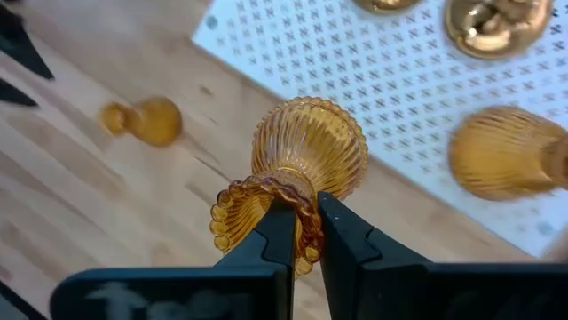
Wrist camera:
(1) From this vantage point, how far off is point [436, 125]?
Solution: 21.8 cm.
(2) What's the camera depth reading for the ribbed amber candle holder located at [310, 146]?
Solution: 13.7 cm.
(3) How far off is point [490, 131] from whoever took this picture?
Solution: 20.1 cm.
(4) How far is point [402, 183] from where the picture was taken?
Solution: 35.8 cm.
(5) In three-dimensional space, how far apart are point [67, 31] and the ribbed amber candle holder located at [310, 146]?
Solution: 47.2 cm.
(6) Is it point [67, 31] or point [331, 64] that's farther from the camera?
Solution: Point [67, 31].
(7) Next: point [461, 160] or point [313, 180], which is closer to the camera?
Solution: Point [313, 180].
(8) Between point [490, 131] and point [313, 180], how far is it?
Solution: 15.3 cm.
